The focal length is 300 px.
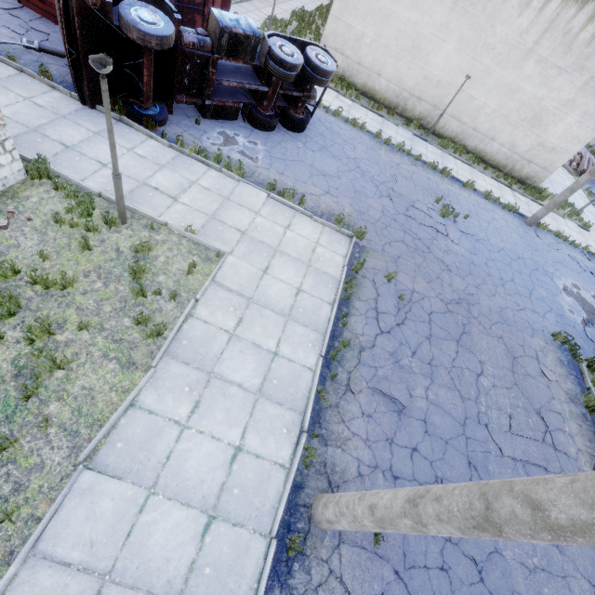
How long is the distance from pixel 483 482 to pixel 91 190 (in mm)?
8985

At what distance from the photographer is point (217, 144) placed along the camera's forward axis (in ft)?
33.4

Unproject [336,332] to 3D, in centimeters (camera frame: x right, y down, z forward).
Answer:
(97, 87, 744)

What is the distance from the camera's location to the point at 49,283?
552 centimetres

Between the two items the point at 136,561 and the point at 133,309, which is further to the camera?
the point at 133,309

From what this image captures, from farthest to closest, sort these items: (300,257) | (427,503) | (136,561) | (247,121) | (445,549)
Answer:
(247,121) > (300,257) > (445,549) > (136,561) > (427,503)

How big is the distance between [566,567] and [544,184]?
24108 mm

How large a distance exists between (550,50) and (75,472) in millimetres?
24313

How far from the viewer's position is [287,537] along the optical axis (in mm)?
4707

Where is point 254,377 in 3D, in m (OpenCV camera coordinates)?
(-0.88, 1.63, 6.04)

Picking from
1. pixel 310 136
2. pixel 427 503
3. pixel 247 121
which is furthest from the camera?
pixel 310 136

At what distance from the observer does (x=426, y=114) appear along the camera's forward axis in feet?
60.1

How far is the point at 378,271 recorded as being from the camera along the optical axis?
918cm

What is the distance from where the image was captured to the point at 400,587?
4934mm

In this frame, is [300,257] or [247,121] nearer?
[300,257]

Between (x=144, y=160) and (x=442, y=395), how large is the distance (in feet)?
33.8

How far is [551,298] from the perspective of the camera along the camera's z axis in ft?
40.4

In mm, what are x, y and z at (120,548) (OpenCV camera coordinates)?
(-2423, 3441, 4070)

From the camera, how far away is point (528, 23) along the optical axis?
47.7ft

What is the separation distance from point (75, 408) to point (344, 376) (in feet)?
16.6

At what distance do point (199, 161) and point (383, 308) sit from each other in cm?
721

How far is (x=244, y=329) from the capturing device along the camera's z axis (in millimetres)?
6605

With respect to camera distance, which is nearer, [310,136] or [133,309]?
[133,309]
